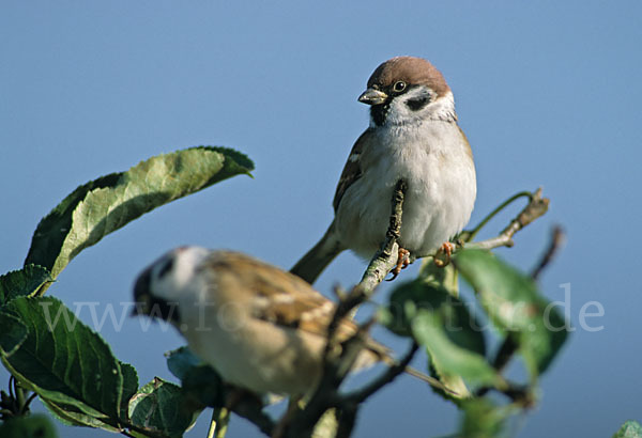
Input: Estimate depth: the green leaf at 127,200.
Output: 41.0 cm.
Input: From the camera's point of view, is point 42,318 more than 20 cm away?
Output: Yes.
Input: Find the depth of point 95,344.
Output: Roughly 36.4 cm from the viewpoint.
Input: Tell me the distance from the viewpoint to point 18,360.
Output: Looks like 36.4 cm.
